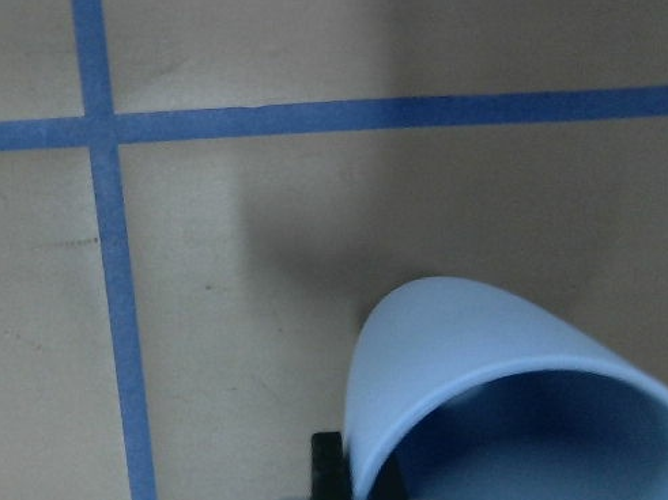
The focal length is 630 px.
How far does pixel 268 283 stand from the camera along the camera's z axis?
22.5 centimetres

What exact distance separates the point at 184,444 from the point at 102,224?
9.0 cm

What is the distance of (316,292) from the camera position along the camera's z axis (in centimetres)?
22.7

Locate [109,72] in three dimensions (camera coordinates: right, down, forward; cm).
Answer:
(-7.5, -5.9, 20.5)

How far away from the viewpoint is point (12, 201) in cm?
21.4

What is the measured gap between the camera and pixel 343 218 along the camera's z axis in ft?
0.722

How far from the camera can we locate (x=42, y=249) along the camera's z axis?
21.9 cm

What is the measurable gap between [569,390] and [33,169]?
185 mm

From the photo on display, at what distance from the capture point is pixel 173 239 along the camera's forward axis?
22.0cm

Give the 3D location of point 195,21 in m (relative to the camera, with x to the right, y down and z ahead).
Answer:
(-0.045, -0.075, 0.202)

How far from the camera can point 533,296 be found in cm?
23.0

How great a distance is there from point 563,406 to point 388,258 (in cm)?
7.5

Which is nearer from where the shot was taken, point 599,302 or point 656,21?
point 656,21

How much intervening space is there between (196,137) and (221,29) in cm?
3.7

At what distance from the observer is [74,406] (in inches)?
9.23

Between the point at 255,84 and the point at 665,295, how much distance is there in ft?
0.537

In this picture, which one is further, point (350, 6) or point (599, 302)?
point (599, 302)

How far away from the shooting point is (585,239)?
8.85 inches

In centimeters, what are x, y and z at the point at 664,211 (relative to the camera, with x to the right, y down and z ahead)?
(11.5, -1.4, 22.3)

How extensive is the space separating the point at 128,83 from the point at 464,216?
0.404 feet

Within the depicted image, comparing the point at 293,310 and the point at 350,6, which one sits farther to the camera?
the point at 293,310
